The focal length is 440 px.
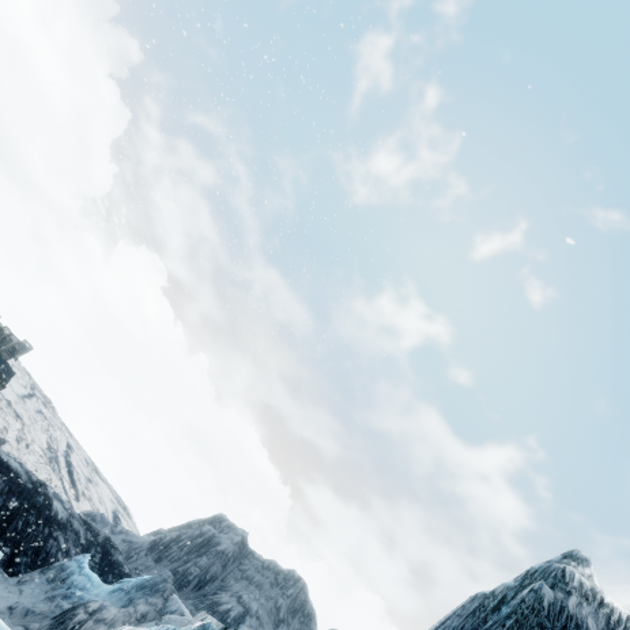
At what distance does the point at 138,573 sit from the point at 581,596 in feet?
94.2

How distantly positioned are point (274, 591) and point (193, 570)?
22.8ft

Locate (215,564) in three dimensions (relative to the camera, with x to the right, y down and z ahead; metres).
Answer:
(-8.00, 20.16, 33.65)

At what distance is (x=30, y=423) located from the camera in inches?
1686

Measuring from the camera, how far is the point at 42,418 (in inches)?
1898

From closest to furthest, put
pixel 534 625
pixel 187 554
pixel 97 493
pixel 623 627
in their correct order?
pixel 534 625
pixel 623 627
pixel 187 554
pixel 97 493

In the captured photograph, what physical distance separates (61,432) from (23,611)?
48.7 meters

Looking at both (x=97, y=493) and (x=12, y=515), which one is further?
(x=97, y=493)

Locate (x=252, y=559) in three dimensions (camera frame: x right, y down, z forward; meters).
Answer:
(-5.48, 21.52, 36.55)

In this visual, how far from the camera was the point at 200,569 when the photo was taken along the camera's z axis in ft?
107

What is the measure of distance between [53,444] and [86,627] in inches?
1654

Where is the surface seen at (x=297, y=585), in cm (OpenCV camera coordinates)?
(-152, 2308, 3537)

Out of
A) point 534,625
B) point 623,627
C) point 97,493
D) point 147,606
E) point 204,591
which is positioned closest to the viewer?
point 147,606

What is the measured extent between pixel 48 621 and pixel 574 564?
22769 millimetres

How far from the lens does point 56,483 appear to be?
39.2 meters

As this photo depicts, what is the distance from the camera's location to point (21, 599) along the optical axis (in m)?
12.6

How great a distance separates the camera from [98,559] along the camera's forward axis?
23.8 meters

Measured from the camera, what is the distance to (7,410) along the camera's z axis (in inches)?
1489

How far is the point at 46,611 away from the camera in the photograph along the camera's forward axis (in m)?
12.3

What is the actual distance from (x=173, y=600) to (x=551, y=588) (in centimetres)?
1663

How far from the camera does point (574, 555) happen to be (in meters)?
21.5

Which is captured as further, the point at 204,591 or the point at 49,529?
the point at 204,591

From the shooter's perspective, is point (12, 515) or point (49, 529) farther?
point (49, 529)
